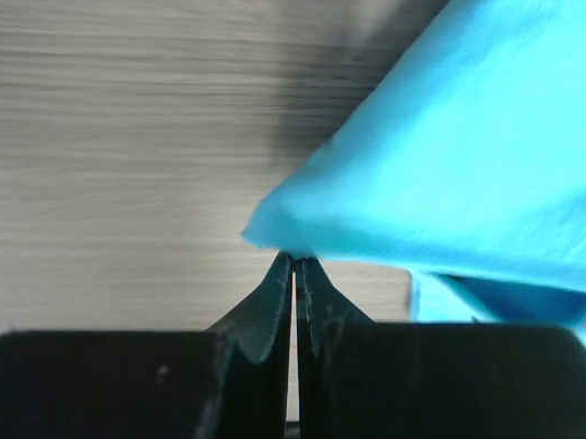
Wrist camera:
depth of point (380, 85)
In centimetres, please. 13.2 cm
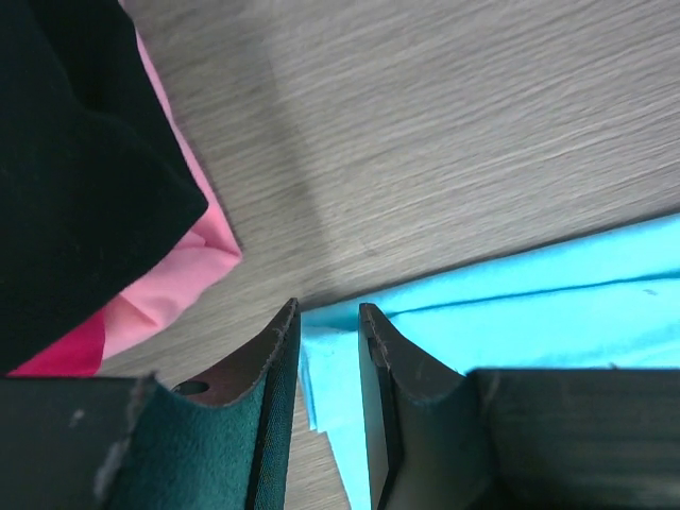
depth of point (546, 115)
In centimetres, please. 19.1 cm
